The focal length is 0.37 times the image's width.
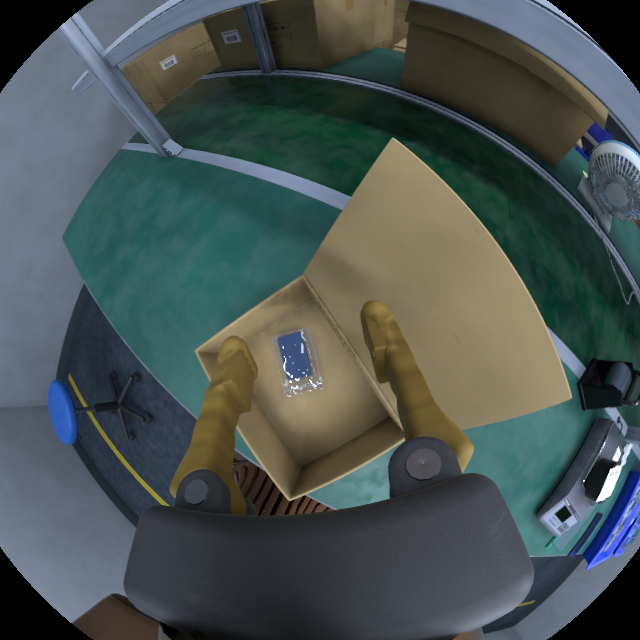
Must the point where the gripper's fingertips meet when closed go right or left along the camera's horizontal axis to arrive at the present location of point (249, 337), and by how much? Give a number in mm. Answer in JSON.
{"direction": "left", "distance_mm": 87}

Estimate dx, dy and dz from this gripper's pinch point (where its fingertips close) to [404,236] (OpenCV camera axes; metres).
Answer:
(0.063, -0.067, 0.006)

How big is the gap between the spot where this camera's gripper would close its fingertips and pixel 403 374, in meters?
0.067

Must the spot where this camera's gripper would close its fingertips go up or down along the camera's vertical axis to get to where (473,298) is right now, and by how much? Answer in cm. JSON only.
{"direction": "up", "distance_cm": 2.5}

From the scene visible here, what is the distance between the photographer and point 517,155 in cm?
34.0

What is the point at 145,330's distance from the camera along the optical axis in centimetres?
34.8

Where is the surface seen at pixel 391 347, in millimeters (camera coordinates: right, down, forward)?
(29, 11, 94)

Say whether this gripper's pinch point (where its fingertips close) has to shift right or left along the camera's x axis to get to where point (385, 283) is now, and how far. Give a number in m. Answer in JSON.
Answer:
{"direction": "right", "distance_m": 0.056}

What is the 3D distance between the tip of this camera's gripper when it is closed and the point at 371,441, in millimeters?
183

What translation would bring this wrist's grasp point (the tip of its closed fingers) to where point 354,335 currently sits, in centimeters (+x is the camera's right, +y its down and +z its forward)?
(4.0, 0.2, 7.9)

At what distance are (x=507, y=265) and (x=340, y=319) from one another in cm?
15.1

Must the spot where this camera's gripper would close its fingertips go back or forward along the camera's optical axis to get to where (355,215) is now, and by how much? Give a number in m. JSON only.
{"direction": "forward", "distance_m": 0.028}

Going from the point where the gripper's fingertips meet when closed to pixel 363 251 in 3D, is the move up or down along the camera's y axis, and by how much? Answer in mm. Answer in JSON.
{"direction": "up", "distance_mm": 64}

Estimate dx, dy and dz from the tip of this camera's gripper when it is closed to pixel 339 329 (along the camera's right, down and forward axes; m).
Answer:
(0.027, -0.003, 0.093)

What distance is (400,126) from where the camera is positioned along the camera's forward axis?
378 mm

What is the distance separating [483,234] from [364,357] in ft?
0.483

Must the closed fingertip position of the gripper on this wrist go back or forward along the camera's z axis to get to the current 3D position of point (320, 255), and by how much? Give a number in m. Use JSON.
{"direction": "forward", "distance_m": 0.074}

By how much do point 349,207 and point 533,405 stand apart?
0.193m

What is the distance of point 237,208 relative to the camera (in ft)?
1.201

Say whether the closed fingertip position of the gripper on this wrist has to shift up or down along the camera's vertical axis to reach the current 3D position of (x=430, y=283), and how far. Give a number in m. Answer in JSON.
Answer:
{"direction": "up", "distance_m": 0.036}
